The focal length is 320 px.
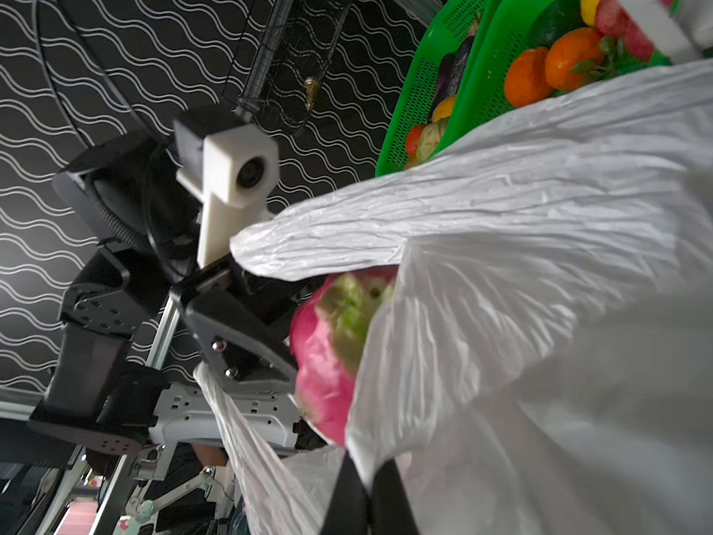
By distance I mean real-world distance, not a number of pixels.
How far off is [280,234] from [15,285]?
0.72 metres

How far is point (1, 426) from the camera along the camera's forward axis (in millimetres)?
716

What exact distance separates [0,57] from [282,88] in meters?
0.43

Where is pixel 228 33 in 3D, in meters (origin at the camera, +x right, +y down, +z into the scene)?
(-0.241, -0.415, 0.608)

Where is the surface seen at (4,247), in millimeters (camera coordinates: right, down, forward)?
(-614, -32, 577)

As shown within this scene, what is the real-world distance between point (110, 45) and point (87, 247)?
1.109 feet

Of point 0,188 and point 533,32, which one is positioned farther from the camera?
point 0,188

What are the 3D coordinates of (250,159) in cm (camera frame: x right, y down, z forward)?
(-5.3, -5.0, 16.0)

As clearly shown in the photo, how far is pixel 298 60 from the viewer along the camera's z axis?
65.2cm

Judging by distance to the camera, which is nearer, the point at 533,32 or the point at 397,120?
the point at 533,32

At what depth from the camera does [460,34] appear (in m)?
0.65

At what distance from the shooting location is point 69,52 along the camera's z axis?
545mm

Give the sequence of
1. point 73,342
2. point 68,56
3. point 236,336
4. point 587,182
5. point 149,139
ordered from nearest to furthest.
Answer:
point 587,182 → point 236,336 → point 149,139 → point 73,342 → point 68,56

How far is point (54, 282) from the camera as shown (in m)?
0.61

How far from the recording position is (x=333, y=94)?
690 mm

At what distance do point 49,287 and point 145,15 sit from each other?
49.2 centimetres

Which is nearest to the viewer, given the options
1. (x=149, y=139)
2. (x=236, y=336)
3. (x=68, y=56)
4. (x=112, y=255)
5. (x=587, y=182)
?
(x=587, y=182)

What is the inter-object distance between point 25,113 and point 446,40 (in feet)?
2.60

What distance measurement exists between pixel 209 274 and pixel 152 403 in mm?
353

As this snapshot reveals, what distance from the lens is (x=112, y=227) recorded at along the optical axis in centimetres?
23.2

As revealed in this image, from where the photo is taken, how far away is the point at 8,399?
616 millimetres

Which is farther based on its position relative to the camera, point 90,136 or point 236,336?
point 90,136

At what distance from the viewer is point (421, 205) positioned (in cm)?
10.6
